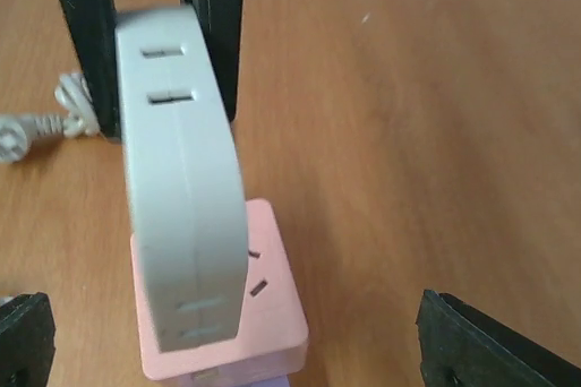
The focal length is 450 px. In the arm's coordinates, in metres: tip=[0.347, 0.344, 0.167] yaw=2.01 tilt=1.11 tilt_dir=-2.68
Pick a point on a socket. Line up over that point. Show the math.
Socket: at (268, 350)
Where the gripper would land: (234, 318)
Gap right in the image ≈ 0.008 m
Gap up in the image ≈ 0.010 m (measured parallel to the ground, though from here the point appears below the landing spot)
Image right, in the arm's axes = (cos(yaw), sin(yaw)) = (cos(2.01), sin(2.01)) = (-0.425, 0.905)
Image up, in the arm's axes = (-sin(yaw), cos(yaw)) = (-0.905, -0.425)
Move = gap right × image right + gap up × image up = 0.008 × (-0.425, 0.905) + 0.010 × (-0.905, -0.425) = (-0.012, 0.003) m
Target = tip + move = (0.347, 0.344) + (-0.012, 0.003) = (0.335, 0.347) m
Distance to move = √((-0.012)² + 0.003²) = 0.012 m
Lined up to begin with (within 0.02 m)? 0.012 < 0.02, so yes
